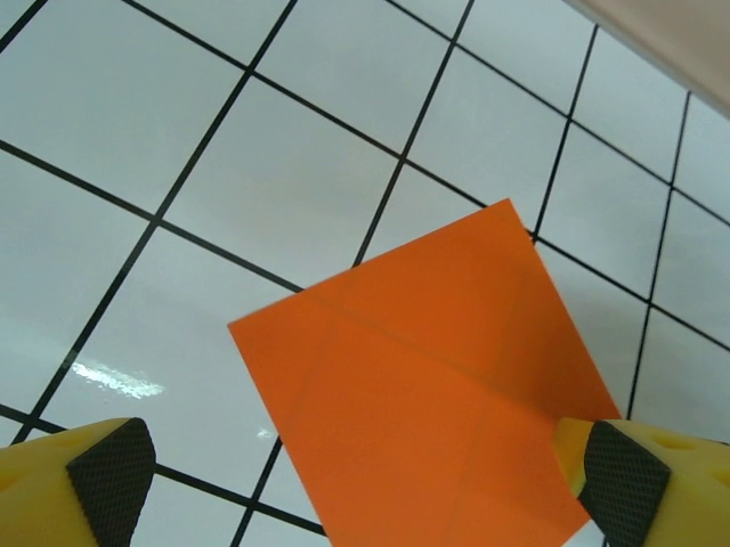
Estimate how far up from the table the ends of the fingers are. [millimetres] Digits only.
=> 134
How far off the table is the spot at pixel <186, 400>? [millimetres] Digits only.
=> 0
